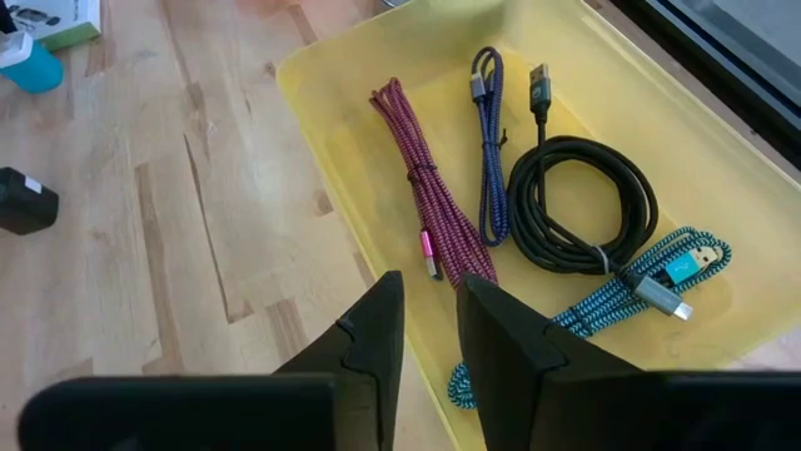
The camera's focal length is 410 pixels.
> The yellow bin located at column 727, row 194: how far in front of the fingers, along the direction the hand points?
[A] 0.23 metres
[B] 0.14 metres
B
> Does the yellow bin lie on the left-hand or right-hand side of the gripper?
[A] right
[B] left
A
